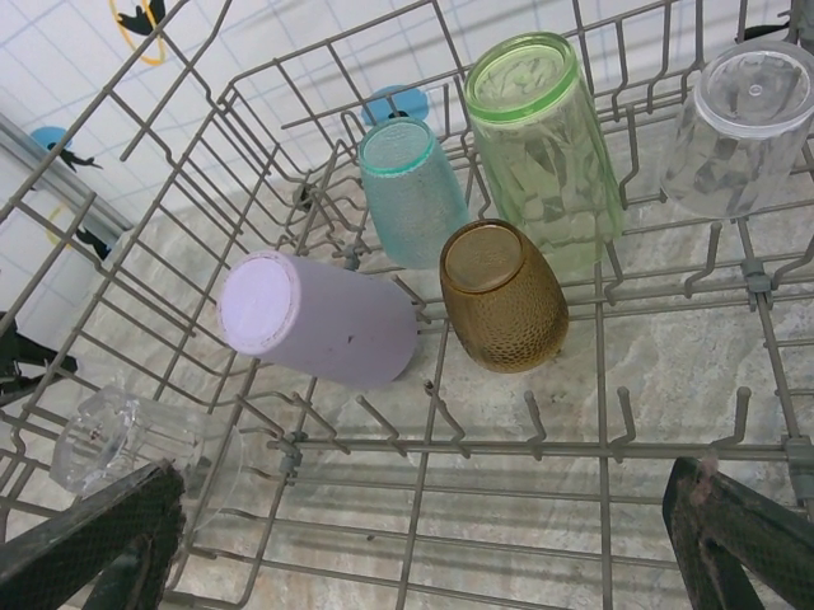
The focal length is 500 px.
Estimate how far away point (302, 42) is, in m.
0.570
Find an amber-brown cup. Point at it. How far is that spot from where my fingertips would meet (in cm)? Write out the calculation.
Where the fingertips would meet: pixel (422, 487), depth ≈ 9.5 cm
Amber-brown cup: pixel (506, 310), depth ≈ 26.7 cm
Forward = object depth − fingertip depth = 26.7 − 9.5 = 17.2 cm
Right of the fingertips ≈ 4.9 cm
Down from the fingertips ≈ -3.2 cm
Straight-line distance = √(forward² + right² + down²) = √(17.2² + 4.9² + (-3.2)²) = 18.2 cm
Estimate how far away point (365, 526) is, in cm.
34.4
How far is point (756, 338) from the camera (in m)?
0.305
